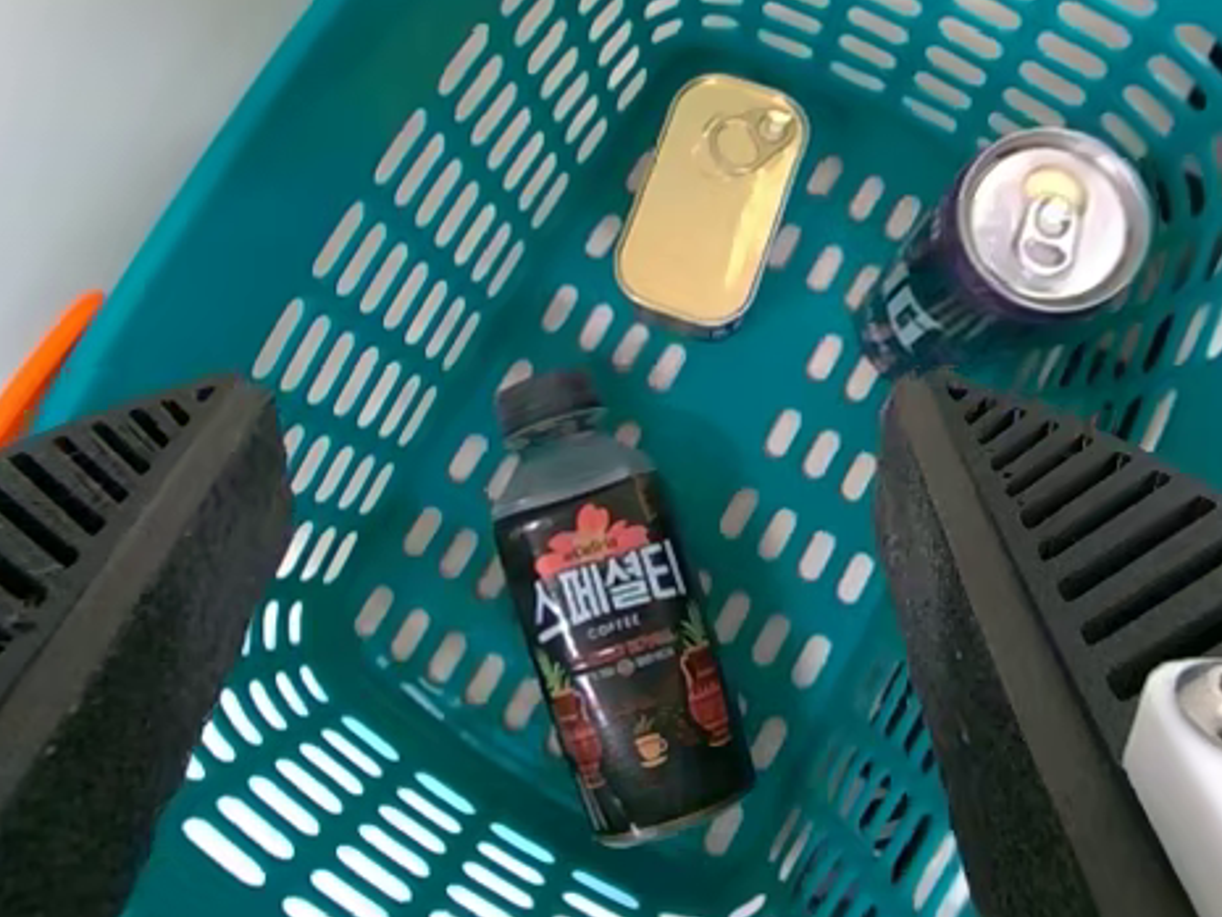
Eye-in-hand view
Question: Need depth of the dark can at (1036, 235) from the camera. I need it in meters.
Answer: About 0.292 m

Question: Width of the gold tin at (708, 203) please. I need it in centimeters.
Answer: About 5.7 cm

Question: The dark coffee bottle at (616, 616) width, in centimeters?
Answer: About 5.9 cm

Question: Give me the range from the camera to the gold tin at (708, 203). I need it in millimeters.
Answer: About 405 mm

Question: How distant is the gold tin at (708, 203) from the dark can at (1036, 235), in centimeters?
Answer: About 14.4 cm

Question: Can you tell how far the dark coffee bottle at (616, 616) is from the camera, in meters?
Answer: About 0.350 m

